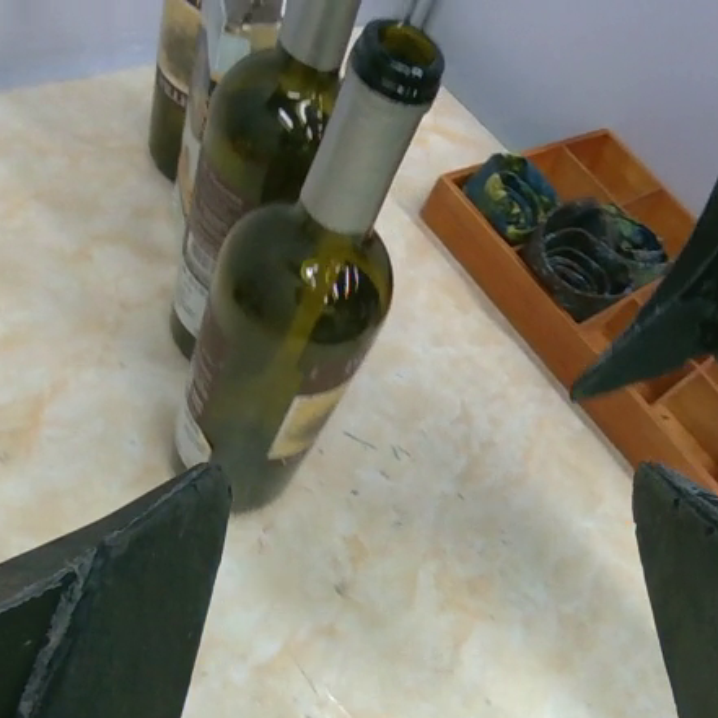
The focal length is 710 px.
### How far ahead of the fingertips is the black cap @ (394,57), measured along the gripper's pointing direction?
about 12.8 cm

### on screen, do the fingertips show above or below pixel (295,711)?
above

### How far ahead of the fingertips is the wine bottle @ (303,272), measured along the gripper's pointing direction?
about 12.4 cm

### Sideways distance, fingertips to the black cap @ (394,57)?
left by 1.0 cm

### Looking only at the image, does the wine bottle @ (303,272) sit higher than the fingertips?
yes

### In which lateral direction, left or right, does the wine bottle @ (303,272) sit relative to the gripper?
left

